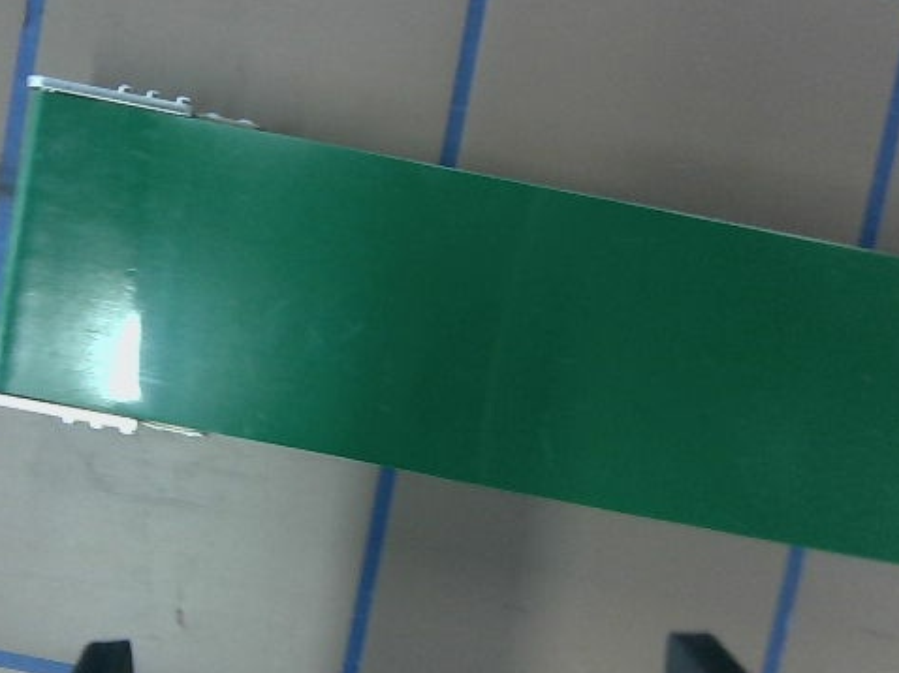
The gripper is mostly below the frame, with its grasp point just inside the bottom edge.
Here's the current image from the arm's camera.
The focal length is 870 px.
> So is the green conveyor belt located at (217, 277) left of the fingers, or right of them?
Left.
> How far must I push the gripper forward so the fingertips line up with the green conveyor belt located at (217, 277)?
10.7 in.
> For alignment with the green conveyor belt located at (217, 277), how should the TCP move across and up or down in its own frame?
Left by 2.6 in, up by 2.5 in.
